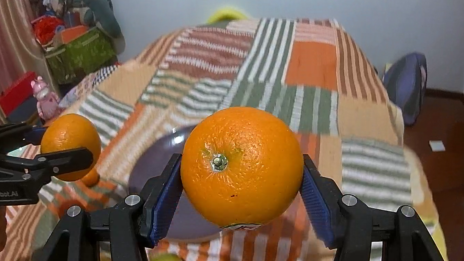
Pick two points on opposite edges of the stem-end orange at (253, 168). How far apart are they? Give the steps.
True size ≈ 5.8 cm
Edge pixels: (180, 168), (303, 168)
Size in pixels = 303 − 180 = 123 px
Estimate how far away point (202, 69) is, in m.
0.495
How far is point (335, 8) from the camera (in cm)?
110.0
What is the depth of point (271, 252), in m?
0.177
